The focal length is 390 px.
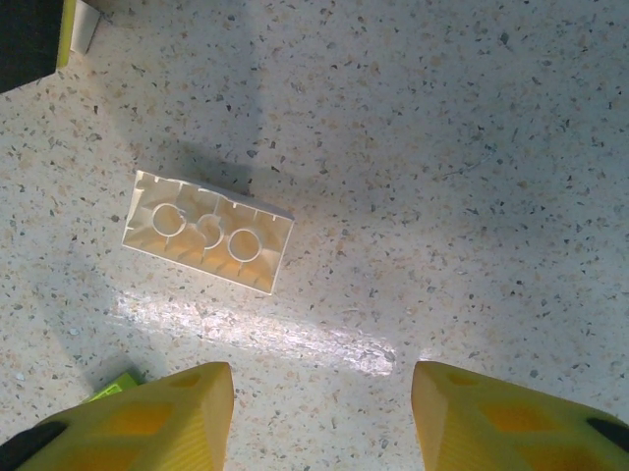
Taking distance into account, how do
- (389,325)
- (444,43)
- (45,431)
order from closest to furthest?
(45,431) → (444,43) → (389,325)

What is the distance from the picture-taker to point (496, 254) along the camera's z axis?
0.541ft

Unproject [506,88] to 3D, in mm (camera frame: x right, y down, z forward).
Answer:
(76, -60, 152)

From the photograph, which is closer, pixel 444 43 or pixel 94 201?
pixel 444 43

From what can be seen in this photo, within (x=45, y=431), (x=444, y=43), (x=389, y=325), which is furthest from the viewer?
(x=389, y=325)

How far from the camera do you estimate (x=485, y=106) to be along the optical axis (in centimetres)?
15.4

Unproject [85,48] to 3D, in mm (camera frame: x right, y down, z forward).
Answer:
(-98, -81, 162)

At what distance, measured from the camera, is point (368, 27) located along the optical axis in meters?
0.152

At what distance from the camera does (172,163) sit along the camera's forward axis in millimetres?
168

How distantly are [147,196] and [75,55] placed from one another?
0.244ft

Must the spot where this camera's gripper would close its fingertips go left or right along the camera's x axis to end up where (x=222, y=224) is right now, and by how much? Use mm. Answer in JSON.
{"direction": "left", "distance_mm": 38}

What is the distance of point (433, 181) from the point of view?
0.161m

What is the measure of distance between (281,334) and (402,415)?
0.229ft

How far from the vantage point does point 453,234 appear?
0.540 ft

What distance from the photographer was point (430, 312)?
0.564ft

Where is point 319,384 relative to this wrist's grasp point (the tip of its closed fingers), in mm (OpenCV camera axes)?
(0, 34, 90)

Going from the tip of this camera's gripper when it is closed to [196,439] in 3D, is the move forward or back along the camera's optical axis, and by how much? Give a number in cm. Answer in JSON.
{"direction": "back", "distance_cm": 2.5}

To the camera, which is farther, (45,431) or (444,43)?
(444,43)

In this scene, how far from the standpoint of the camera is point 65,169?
0.567ft

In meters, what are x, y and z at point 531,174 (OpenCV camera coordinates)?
(0.089, -0.027, 0.158)

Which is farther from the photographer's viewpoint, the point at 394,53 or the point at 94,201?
the point at 94,201

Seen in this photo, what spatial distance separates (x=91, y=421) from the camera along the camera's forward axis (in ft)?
0.209

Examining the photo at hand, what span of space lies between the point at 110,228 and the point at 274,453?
13.6 cm

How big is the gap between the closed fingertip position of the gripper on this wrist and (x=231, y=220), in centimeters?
7.9

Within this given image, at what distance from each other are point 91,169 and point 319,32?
116 millimetres

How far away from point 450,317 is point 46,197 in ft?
0.632

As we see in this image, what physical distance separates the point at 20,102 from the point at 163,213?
90 millimetres
